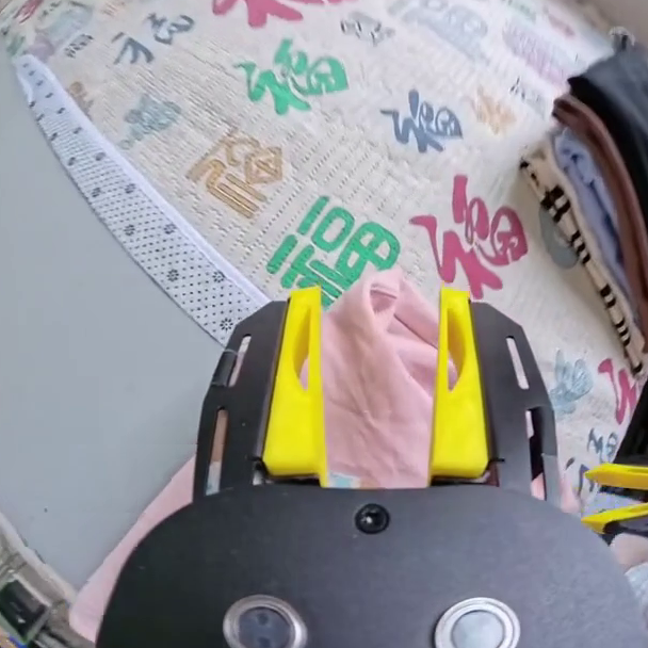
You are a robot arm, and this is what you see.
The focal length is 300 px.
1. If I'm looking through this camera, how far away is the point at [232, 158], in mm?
236
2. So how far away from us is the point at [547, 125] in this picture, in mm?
262
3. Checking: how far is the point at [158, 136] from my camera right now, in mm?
231
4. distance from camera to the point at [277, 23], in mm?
244
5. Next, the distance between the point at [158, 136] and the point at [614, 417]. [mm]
622
